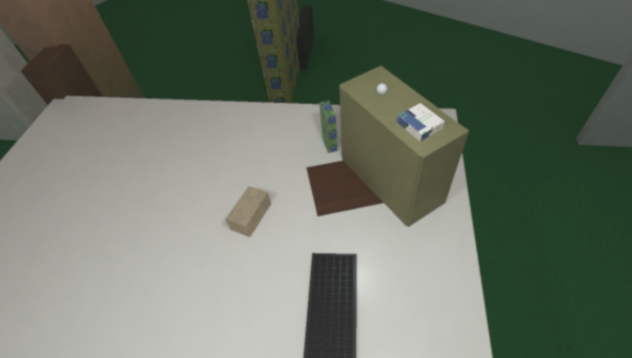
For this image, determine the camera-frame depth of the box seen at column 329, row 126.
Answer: Measured from the camera, the box seen at column 329, row 126 is 49.9 in away.
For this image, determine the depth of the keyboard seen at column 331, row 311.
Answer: Measured from the camera, the keyboard seen at column 331, row 311 is 39.1 in away.
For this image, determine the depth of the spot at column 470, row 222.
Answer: Measured from the camera, the spot at column 470, row 222 is 45.1 in away.
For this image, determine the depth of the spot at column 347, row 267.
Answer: Measured from the camera, the spot at column 347, row 267 is 42.1 in away.
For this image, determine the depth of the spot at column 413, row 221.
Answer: Measured from the camera, the spot at column 413, row 221 is 45.1 in away.
